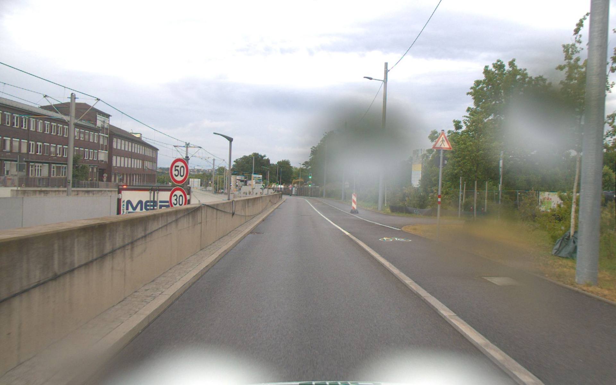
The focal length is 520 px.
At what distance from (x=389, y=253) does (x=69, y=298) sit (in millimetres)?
8623

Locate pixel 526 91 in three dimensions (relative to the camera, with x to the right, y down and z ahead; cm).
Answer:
(2436, -1065, 5911)

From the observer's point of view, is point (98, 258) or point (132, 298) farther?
point (132, 298)

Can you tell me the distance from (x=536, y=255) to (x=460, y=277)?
4.26m

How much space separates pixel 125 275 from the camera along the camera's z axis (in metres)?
6.38

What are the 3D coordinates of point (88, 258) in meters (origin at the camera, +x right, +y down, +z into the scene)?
(-2.27, 0.67, 5.25)

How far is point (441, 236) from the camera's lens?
16924mm

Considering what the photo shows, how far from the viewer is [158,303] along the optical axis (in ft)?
21.0

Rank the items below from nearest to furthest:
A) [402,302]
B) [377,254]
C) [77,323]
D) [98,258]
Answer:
[77,323] → [98,258] → [402,302] → [377,254]

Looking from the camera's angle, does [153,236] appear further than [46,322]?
Yes

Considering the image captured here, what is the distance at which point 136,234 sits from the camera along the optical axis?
6.82m

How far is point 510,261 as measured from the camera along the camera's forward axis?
35.8 feet

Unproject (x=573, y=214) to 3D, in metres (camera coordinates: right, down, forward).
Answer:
(7.88, 0.72, 15.67)

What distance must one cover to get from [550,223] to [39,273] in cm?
1417

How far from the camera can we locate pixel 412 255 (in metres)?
12.0

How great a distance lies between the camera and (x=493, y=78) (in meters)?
60.4

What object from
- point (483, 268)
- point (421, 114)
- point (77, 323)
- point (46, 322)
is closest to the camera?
point (46, 322)

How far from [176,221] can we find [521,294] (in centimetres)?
575

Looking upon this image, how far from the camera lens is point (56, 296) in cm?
456

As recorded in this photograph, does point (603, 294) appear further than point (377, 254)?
No

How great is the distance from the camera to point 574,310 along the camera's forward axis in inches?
261

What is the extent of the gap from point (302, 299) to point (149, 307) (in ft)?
6.94

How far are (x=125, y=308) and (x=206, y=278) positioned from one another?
2.94 metres
